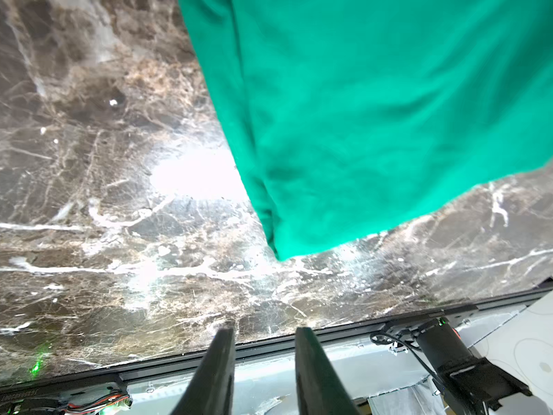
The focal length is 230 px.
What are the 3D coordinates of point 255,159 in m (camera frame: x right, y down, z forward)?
(-0.014, -0.030, 0.152)

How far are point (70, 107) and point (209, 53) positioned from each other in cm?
7.6

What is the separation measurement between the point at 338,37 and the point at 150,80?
0.097 meters

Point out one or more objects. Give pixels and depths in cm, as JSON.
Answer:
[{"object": "black base rail", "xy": [17, 394], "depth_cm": 25.1}]

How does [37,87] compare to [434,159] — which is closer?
[37,87]

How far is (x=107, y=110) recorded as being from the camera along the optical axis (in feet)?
0.389

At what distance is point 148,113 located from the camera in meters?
0.125

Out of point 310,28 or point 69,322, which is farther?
point 69,322

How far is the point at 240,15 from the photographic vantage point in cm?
10.6

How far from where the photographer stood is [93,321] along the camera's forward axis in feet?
0.715

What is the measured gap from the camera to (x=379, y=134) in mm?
153

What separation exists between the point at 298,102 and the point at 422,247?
24.4cm

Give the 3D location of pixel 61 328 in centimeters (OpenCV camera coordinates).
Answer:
(-20.8, 10.9, 21.2)

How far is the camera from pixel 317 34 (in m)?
0.116

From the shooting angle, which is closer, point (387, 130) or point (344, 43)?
point (344, 43)

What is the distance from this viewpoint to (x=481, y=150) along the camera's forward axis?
172 millimetres

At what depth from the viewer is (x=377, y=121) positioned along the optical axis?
147 millimetres

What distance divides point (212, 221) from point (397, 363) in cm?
64.8
